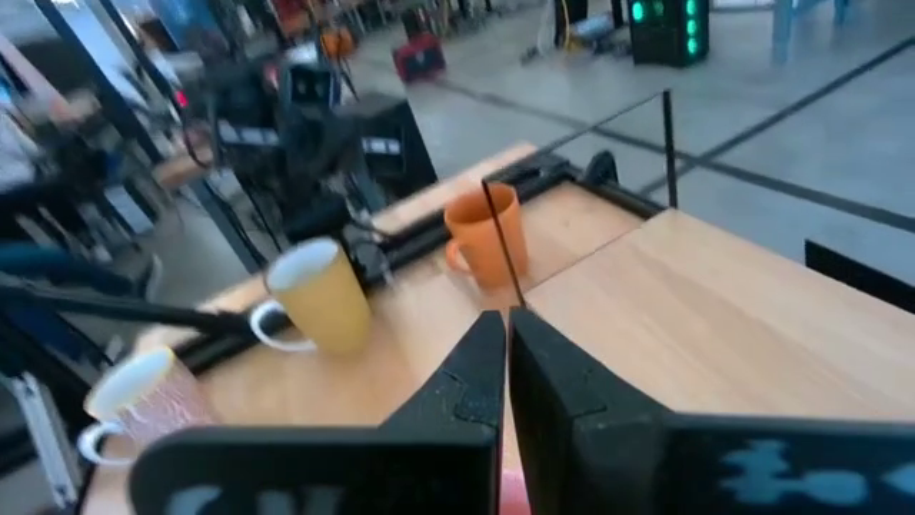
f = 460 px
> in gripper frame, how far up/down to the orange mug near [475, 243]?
4.5 inches down.
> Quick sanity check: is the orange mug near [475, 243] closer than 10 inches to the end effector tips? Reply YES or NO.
NO.
